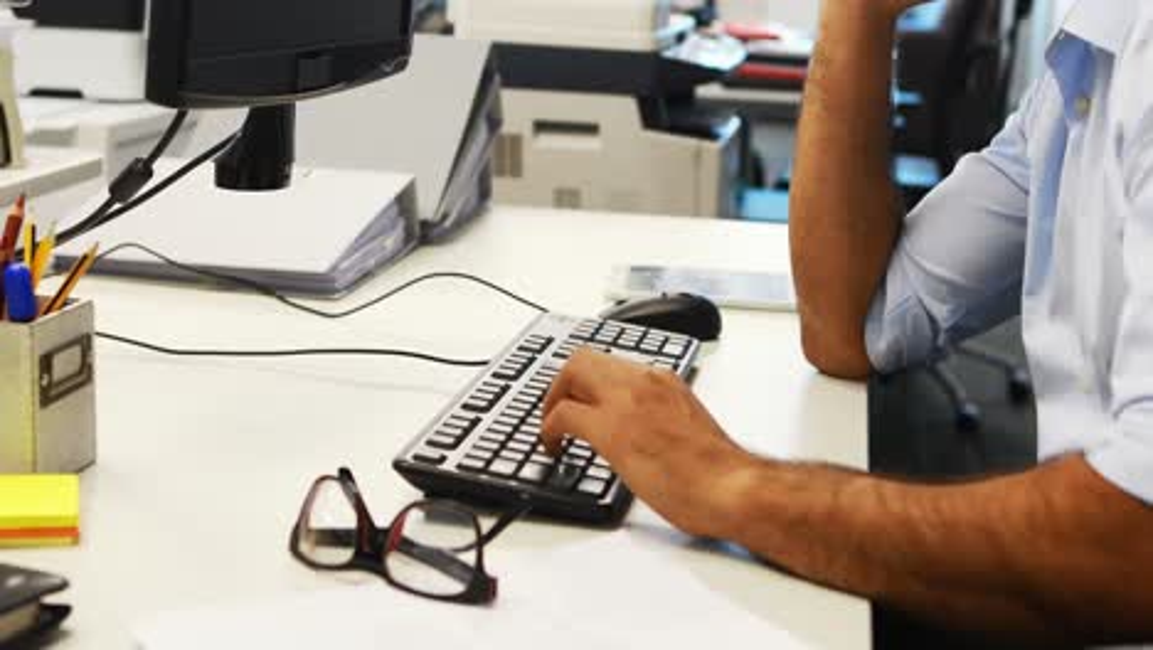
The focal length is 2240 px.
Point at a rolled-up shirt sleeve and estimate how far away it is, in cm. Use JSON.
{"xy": [957, 257], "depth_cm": 210.1}
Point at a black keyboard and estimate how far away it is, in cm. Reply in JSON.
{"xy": [513, 422], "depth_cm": 177.5}
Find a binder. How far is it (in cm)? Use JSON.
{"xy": [264, 230], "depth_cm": 229.7}
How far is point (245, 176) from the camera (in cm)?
200.9
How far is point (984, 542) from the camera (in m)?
1.592
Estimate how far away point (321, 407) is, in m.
1.892
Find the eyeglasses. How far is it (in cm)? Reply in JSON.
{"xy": [402, 545], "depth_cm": 160.5}
